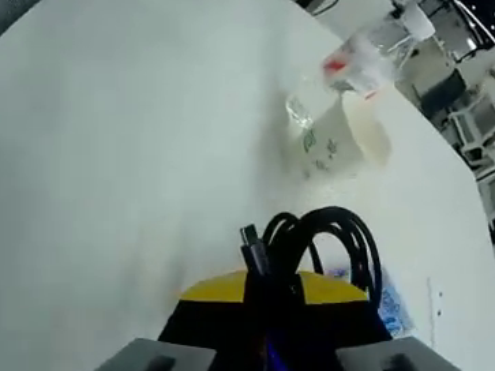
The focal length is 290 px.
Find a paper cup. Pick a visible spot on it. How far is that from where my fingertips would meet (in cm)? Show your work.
Where the fingertips would meet: pixel (298, 268), depth: about 12.8 cm
Paper cup: pixel (345, 141), depth: about 22.2 cm
Ahead = object depth - fingertip depth = 22.2 - 12.8 = 9.4 cm
Right of the fingertips: about 4.5 cm
Down from the fingertips: about -6.3 cm
Straight-line distance = sqrt(ahead^2 + right^2 + down^2) = sqrt(9.4^2 + 4.5^2 + (-6.3)^2) = 12.2 cm
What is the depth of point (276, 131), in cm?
29.1
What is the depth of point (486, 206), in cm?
190.1
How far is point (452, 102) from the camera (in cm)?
313.4
